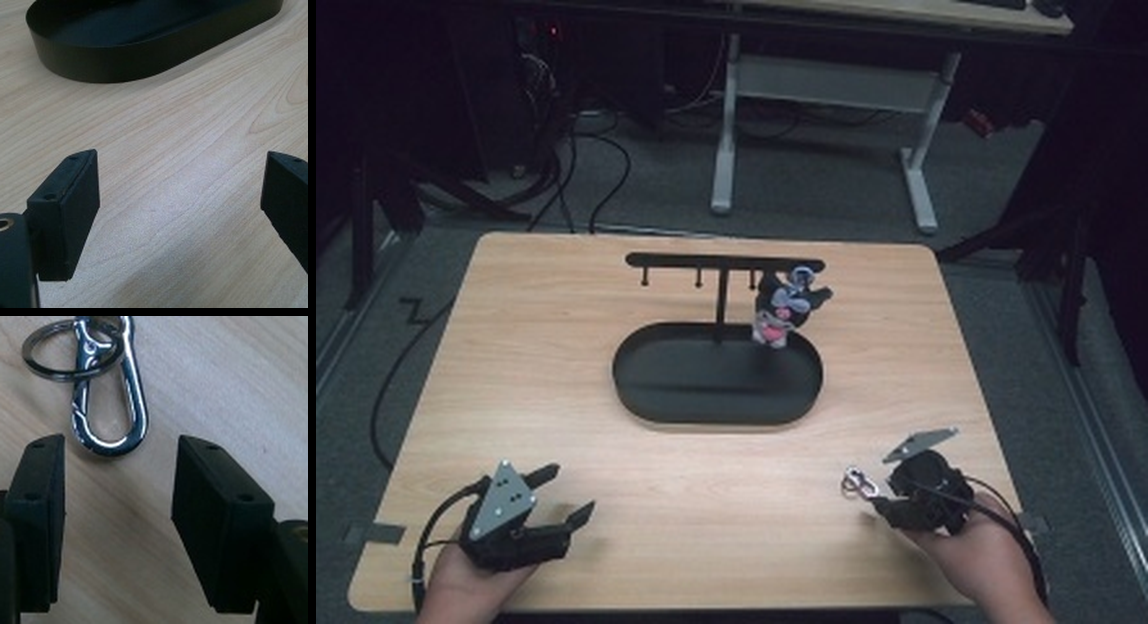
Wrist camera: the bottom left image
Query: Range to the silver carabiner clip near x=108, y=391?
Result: The silver carabiner clip near x=108, y=391 sits about 12.6 cm away.
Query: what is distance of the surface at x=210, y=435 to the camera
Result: The camera is 13.3 cm from the surface at x=210, y=435.
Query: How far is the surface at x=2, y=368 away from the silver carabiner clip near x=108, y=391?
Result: Estimated: 3.4 cm.
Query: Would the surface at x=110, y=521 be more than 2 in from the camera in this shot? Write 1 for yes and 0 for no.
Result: 1
